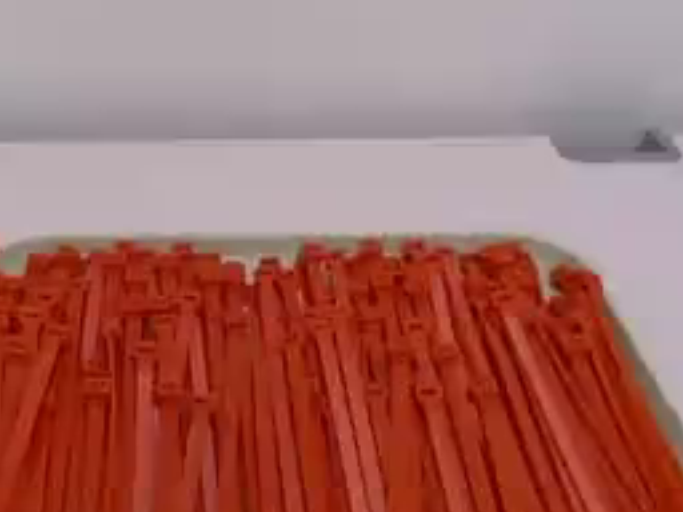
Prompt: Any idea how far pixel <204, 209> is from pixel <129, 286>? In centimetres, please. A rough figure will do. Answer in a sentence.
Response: The segment joining pixel <204, 209> and pixel <129, 286> has a length of 9 centimetres.

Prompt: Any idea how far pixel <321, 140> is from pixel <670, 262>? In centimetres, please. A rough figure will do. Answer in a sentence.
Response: The segment joining pixel <321, 140> and pixel <670, 262> has a length of 21 centimetres.

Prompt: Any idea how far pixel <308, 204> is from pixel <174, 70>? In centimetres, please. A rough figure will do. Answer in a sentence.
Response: The segment joining pixel <308, 204> and pixel <174, 70> has a length of 12 centimetres.

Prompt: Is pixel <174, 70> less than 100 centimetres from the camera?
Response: Yes

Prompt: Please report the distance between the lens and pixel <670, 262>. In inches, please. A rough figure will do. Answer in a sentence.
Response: Pixel <670, 262> has a depth from the camera of 19 inches.

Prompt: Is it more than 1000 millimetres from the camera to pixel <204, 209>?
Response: No

